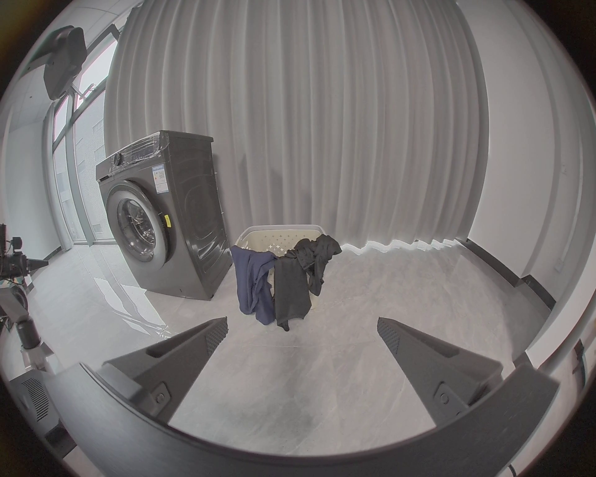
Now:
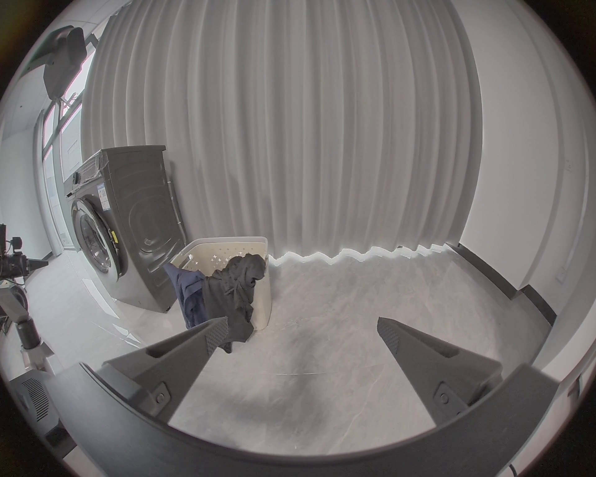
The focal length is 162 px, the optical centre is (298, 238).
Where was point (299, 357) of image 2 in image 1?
[351, 329]
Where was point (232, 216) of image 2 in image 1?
[270, 209]
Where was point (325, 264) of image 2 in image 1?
[354, 254]
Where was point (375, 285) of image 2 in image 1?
[401, 271]
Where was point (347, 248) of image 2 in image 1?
[372, 241]
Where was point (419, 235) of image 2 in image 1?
[434, 230]
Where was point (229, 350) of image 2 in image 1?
[287, 328]
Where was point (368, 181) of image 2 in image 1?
[394, 181]
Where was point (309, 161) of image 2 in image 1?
[346, 161]
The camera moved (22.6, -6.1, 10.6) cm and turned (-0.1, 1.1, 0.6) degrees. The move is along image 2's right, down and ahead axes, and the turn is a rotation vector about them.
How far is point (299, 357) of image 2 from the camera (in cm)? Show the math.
Same point in image 1: (351, 329)
Lens distortion: too large to triangulate
Estimated depth ≈ 54.4 cm
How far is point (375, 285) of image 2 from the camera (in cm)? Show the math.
Same point in image 1: (401, 271)
Lens distortion: too large to triangulate
Estimated depth ≈ 88.8 cm
